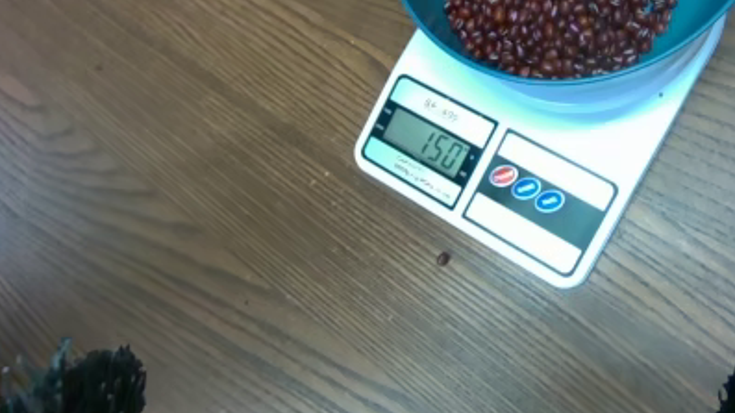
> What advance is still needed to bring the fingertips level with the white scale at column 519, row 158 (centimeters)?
22.9 cm.
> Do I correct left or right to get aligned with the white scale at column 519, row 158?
Right.
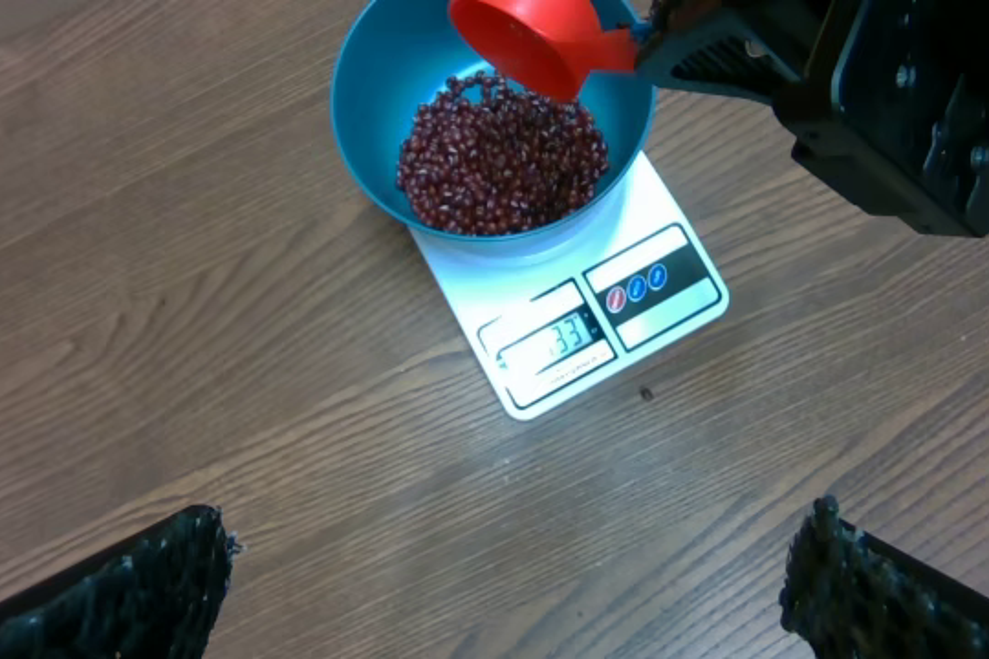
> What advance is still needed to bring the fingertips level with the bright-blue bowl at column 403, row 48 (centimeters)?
31.5 cm.
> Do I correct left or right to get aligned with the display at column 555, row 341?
Right.
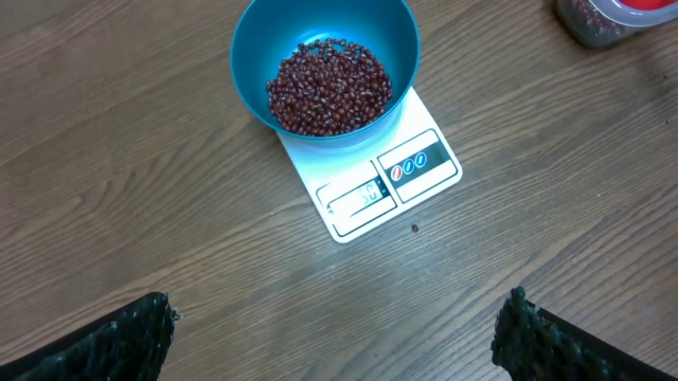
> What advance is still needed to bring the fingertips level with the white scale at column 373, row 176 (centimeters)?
25.8 cm.
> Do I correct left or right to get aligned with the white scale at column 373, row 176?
Right.
